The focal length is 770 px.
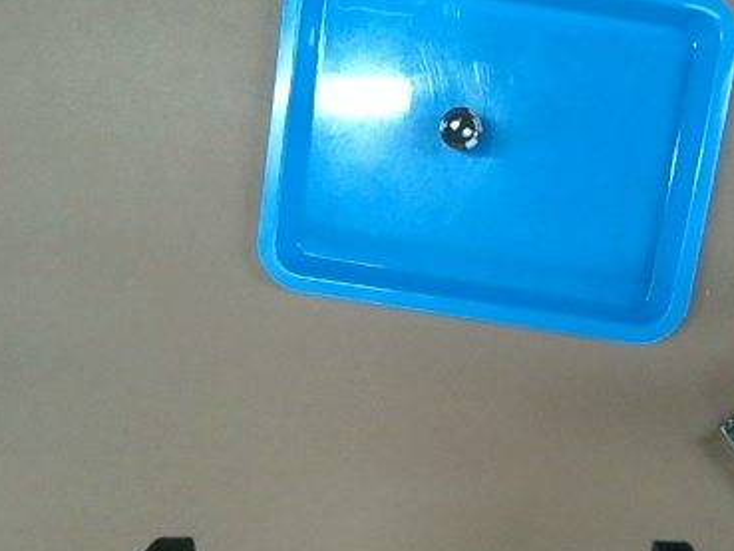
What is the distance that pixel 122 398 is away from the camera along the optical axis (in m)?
0.668

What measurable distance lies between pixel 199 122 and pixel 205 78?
0.034m

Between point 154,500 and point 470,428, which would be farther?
point 154,500

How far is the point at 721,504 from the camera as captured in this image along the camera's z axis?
23.84 inches

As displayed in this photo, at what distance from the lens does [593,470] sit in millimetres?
618

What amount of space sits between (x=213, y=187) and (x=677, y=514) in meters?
0.464

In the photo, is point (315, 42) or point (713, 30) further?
point (315, 42)

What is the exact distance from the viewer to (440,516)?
643mm

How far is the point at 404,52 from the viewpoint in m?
0.593

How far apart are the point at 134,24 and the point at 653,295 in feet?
1.482

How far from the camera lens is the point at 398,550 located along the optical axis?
65.3cm

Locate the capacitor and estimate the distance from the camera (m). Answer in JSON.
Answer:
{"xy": [462, 128], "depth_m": 0.552}

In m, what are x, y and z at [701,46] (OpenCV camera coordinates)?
(0.248, -0.171, 0.548)

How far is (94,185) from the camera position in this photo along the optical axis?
0.645 m

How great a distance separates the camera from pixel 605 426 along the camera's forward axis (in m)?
0.611

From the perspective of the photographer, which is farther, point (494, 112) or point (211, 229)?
point (211, 229)

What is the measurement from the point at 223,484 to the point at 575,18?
1.549ft

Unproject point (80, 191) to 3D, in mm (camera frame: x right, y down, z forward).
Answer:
(-225, -66, 648)
